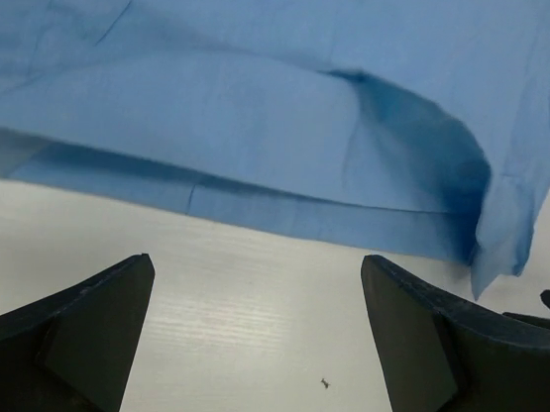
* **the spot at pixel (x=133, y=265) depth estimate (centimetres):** 13.3
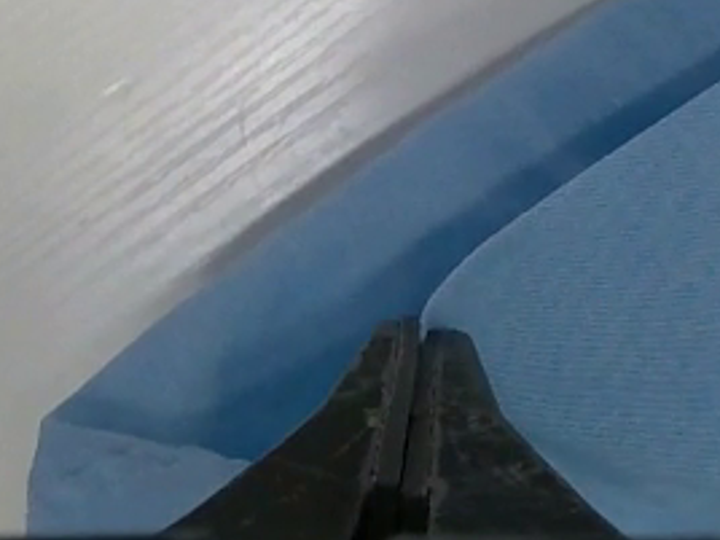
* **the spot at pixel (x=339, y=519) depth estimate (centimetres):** 8.2
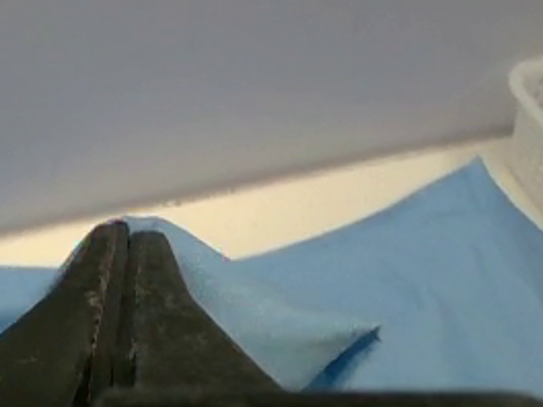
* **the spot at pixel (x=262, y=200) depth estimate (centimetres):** 74.7
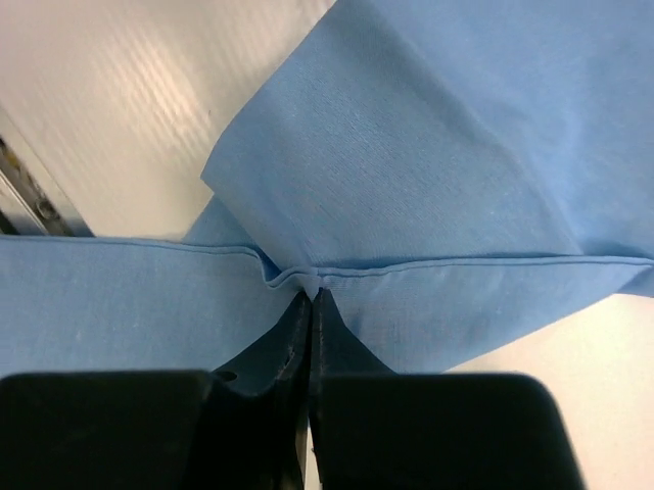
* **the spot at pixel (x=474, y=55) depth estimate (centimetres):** 13.4
